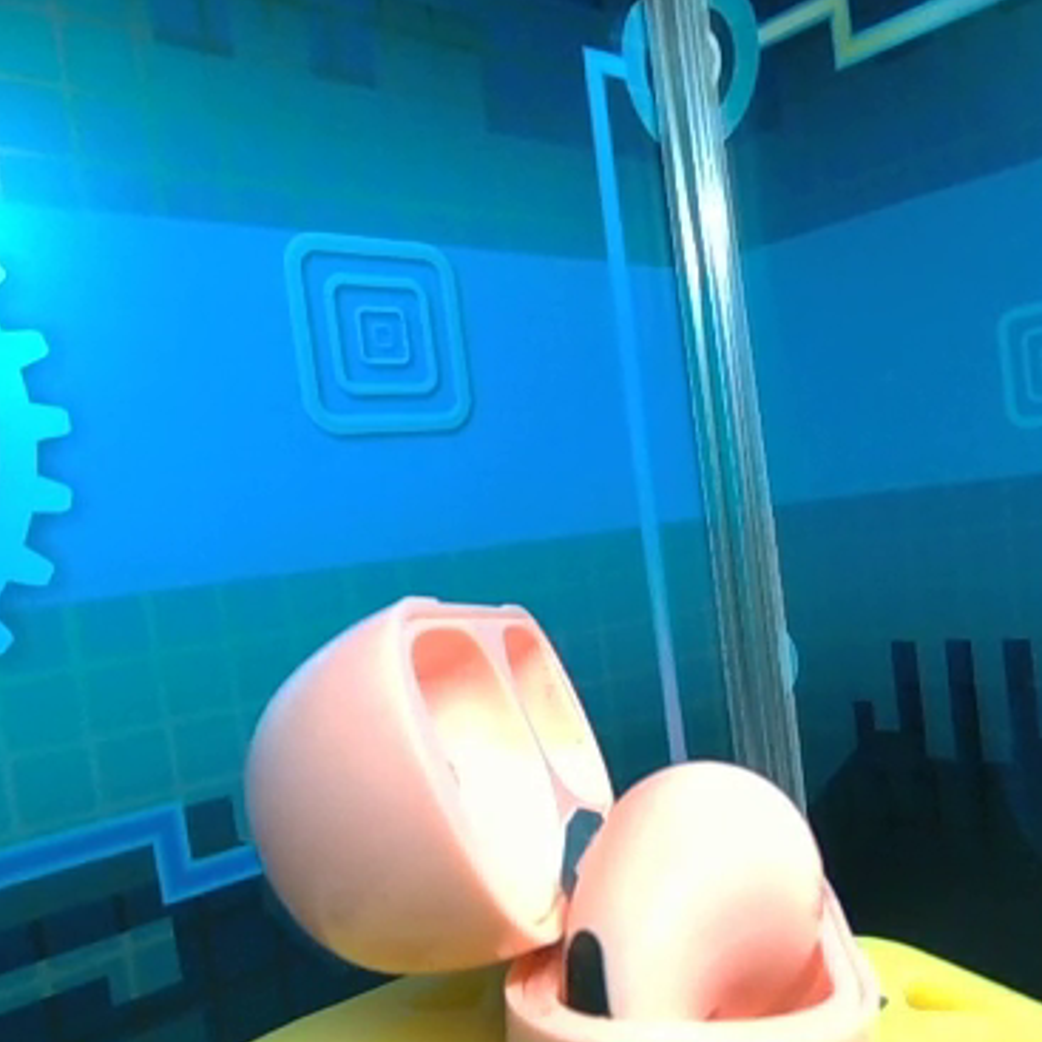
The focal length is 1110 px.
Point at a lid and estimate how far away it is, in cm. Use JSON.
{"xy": [427, 762], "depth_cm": 6.3}
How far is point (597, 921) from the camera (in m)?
0.06
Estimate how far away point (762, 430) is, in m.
0.84
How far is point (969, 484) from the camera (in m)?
0.73
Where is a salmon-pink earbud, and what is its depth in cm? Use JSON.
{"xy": [697, 898], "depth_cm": 6.4}
